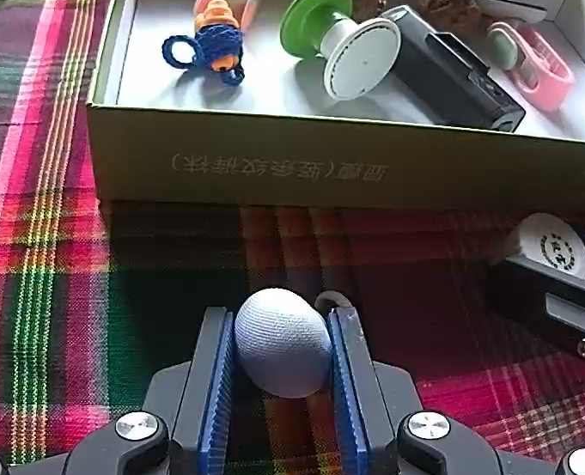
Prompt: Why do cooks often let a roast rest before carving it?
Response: So it keeps more of its juices.

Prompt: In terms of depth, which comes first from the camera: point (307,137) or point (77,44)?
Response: point (307,137)

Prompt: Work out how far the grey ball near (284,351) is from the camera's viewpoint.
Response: 109 millimetres

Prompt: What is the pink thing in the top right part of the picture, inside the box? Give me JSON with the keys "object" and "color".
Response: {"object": "small plastic item with a looped shape, exact identity unclear", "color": "pink"}

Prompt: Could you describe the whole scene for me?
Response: A two-fingered gripper reaches in from the bottom of the view over a colorful plaid cloth. Beyond it sits an open box with a white inside, holding an assortment of small items in orange, blue, green, black and pink. A dark object with a round white piece lies on the cloth at the right.

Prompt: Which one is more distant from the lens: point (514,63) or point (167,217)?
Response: point (514,63)

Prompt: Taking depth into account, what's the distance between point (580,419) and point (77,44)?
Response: 219 millimetres

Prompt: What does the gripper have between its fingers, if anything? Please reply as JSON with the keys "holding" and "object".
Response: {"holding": true, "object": "pale, fabric-textured ball"}

